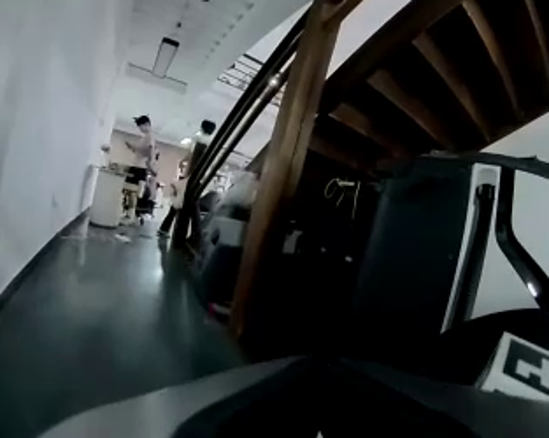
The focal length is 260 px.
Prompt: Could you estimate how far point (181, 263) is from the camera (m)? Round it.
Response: 2.57 metres

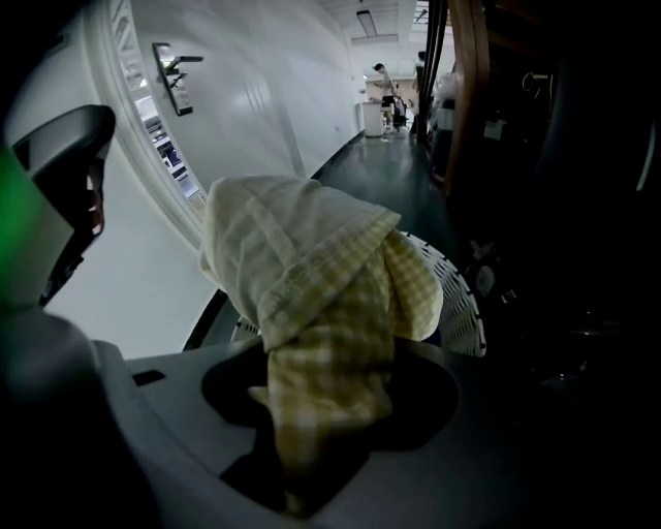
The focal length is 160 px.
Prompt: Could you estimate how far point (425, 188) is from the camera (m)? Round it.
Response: 1.10 metres

